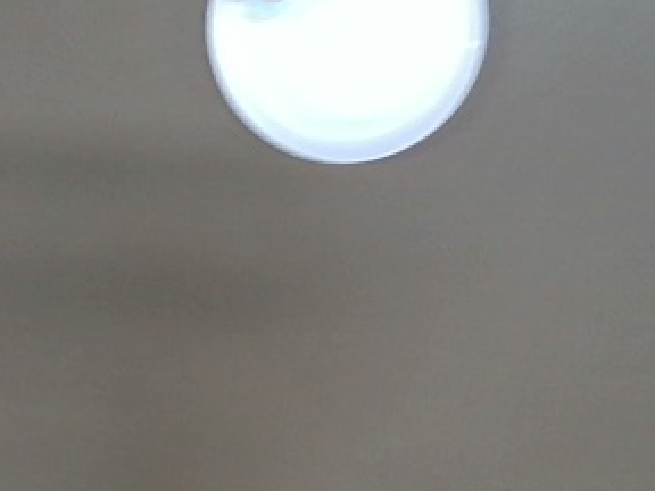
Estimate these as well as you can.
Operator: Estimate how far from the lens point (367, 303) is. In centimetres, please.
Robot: About 65.1 centimetres
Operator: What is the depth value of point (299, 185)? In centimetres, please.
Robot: About 63.2 centimetres
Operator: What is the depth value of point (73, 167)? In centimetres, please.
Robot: About 63.3 centimetres
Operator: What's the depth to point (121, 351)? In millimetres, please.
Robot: About 665 millimetres
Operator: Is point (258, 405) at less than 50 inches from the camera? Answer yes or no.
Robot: Yes
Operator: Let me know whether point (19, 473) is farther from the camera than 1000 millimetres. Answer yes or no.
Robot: No
